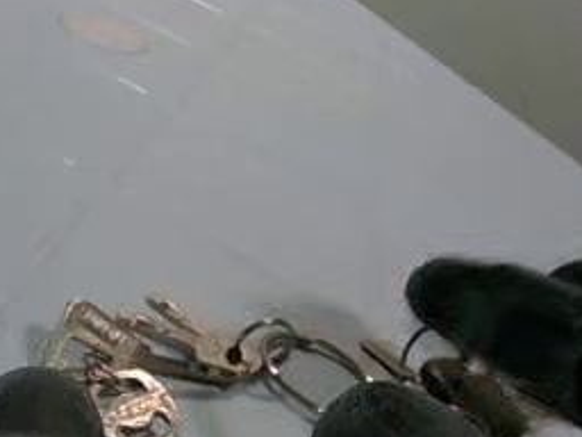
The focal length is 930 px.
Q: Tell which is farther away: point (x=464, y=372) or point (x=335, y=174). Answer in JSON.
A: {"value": "point (x=335, y=174)"}
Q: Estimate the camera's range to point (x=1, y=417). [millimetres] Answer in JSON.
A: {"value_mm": 84}
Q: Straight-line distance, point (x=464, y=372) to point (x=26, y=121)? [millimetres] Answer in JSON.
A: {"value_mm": 186}
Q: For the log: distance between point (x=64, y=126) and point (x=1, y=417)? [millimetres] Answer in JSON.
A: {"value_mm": 293}
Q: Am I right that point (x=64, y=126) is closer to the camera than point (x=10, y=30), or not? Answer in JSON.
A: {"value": true}
